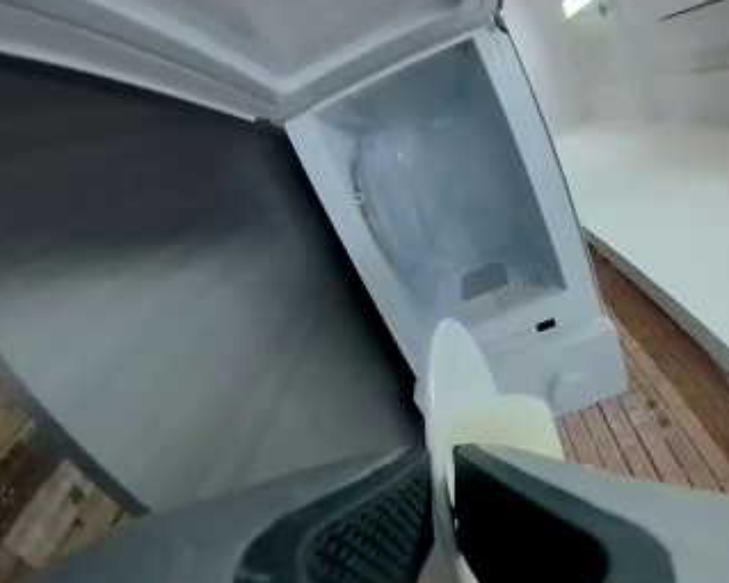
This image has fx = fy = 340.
For pixel x=695, y=60 versus pixel x=243, y=426, closer to the camera is pixel x=243, y=426.
The distance between the lens and pixel x=209, y=277 is 21 centimeters.
From pixel x=243, y=426 to pixel x=275, y=382 it is 4 centimeters.
The scene depth at pixel x=275, y=382 is 23 centimeters.
